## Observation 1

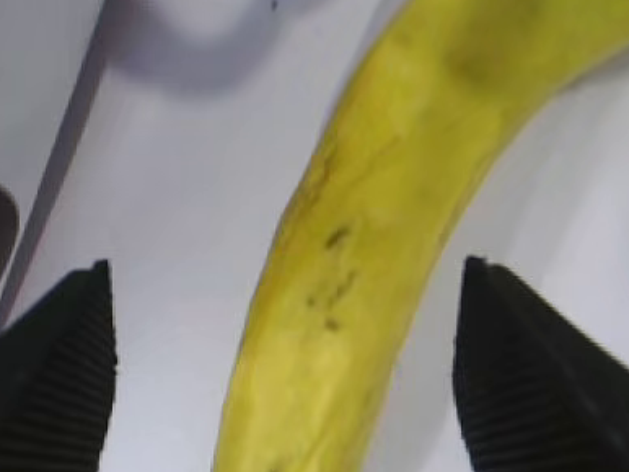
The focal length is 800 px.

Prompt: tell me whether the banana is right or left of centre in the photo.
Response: right

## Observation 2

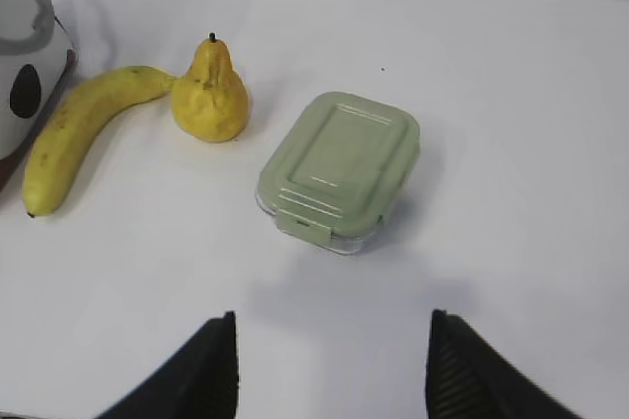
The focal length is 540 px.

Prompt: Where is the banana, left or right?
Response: left

